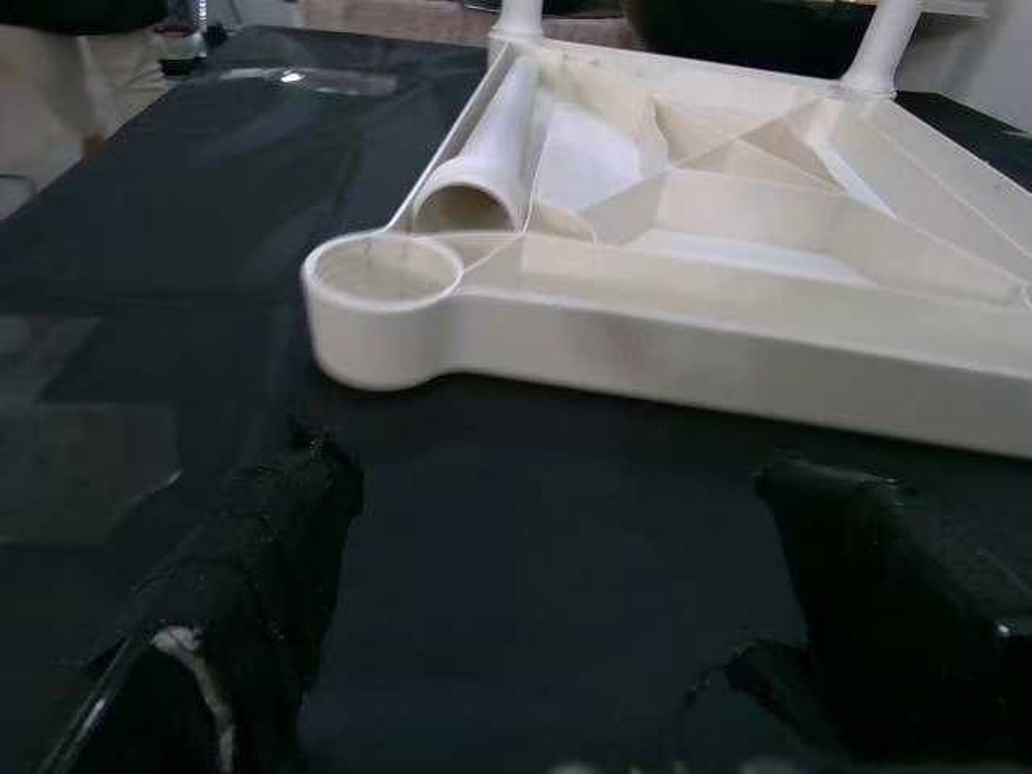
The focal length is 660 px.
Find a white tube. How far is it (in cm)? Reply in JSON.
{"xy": [873, 73], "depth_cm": 52.1}
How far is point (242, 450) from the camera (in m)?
0.206
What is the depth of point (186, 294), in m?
0.270
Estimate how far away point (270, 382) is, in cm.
23.2
